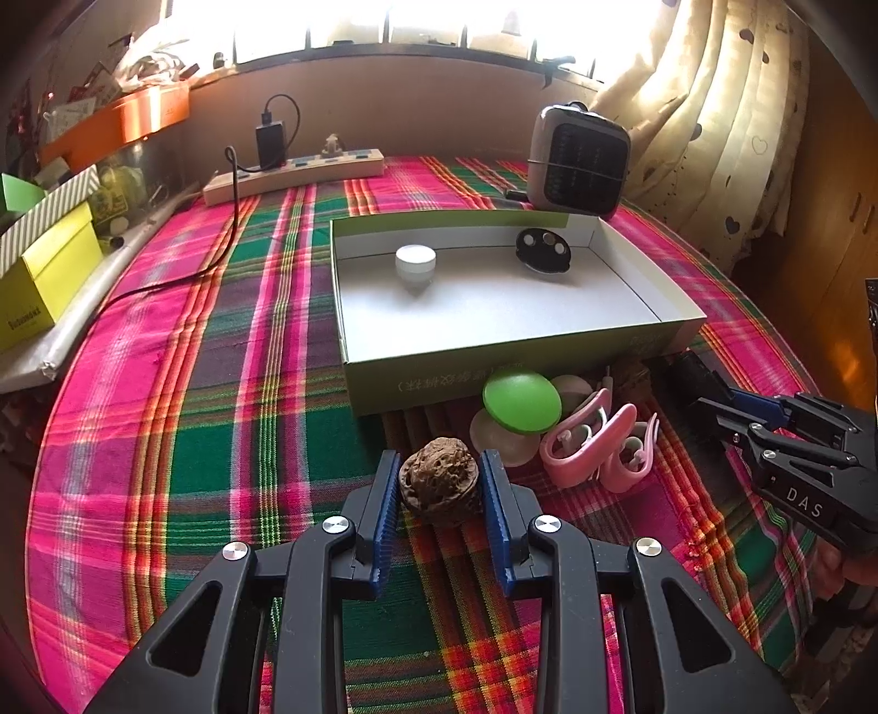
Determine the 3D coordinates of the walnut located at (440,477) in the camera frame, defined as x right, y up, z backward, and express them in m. (0.000, -0.031, -0.099)
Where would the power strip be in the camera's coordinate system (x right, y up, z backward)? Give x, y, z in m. (-0.113, 0.272, -0.372)
